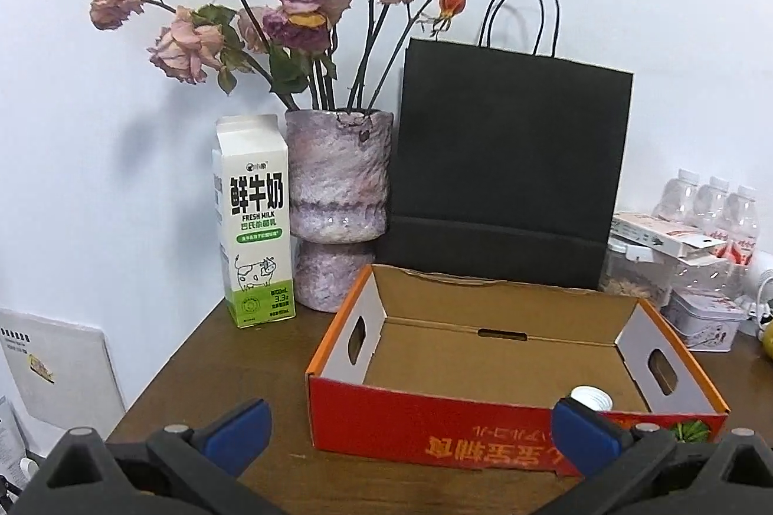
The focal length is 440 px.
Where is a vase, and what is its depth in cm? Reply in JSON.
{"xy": [340, 151], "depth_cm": 44.1}
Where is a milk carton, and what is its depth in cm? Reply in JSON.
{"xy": [252, 178], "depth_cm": 42.1}
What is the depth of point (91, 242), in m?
0.63
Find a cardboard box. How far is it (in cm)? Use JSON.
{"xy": [429, 370], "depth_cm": 43.8}
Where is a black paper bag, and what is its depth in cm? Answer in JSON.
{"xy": [504, 170], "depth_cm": 45.7}
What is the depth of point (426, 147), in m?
0.45
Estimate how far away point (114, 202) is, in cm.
60.1
